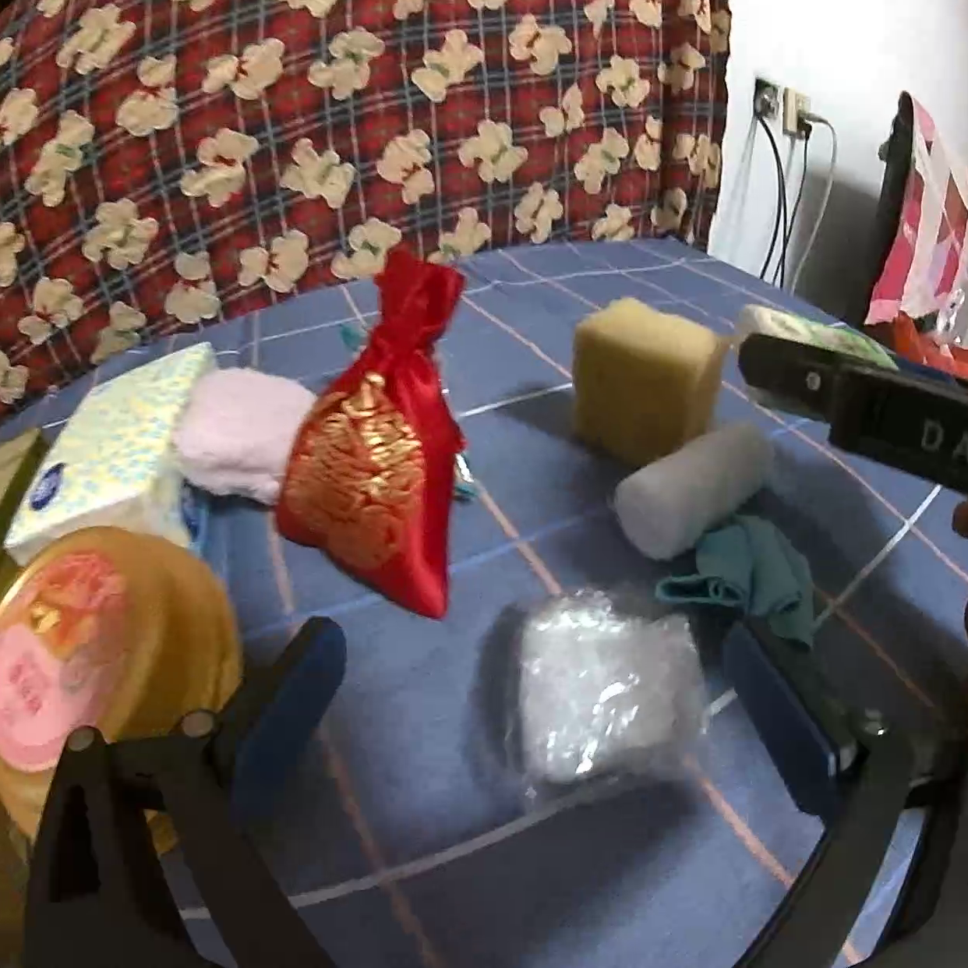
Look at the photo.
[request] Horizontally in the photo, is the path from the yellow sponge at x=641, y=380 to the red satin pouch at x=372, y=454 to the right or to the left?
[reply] left
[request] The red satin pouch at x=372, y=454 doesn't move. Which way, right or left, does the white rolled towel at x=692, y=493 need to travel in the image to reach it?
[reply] left
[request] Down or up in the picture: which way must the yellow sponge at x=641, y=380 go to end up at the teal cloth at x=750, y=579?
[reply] down
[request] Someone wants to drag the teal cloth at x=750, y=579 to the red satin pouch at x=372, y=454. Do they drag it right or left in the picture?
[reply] left
